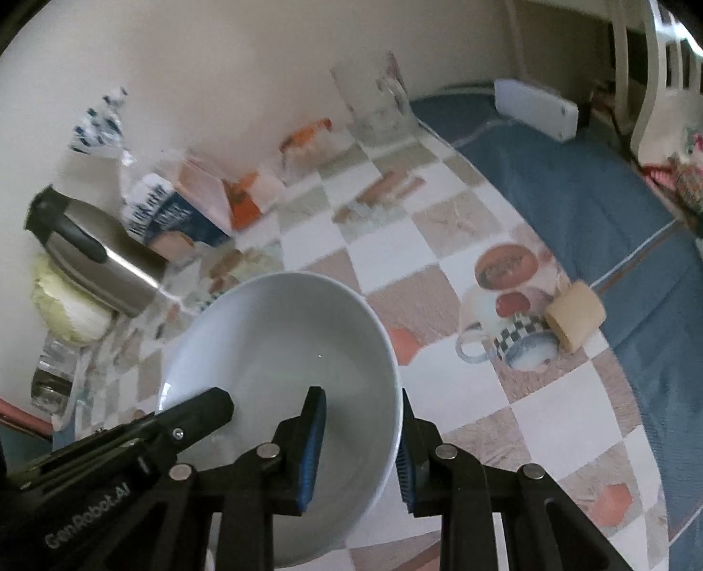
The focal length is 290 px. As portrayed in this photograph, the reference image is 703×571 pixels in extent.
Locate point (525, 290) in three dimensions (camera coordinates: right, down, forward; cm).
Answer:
(12.9, 0.1, 19.2)

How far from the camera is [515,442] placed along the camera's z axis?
143 millimetres

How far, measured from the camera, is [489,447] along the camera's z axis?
148mm

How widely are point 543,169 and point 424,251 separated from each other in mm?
166

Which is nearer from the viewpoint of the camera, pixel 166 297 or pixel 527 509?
pixel 527 509

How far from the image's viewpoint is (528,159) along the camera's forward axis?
10.02 inches

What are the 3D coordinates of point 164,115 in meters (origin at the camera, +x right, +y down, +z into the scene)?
(-0.270, -0.259, 0.314)

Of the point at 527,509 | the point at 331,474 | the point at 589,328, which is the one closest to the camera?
the point at 527,509

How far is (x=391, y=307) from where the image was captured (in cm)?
22.8

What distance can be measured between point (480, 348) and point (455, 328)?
0.078 ft

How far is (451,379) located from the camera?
182 millimetres

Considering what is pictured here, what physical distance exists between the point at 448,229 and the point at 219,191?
0.964 ft

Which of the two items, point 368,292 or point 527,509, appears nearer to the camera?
point 527,509

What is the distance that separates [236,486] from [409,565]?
0.518ft

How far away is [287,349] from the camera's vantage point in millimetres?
137

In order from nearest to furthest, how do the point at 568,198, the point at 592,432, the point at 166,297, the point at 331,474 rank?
the point at 331,474 < the point at 592,432 < the point at 568,198 < the point at 166,297

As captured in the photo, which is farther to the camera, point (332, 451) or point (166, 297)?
point (166, 297)

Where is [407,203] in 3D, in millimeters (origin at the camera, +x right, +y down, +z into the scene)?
(55, -82, 281)

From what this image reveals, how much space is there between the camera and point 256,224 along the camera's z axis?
366mm

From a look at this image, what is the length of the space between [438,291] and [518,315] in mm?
64

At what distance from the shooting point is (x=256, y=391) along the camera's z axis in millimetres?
135

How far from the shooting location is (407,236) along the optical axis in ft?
0.849

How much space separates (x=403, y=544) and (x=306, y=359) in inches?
5.55
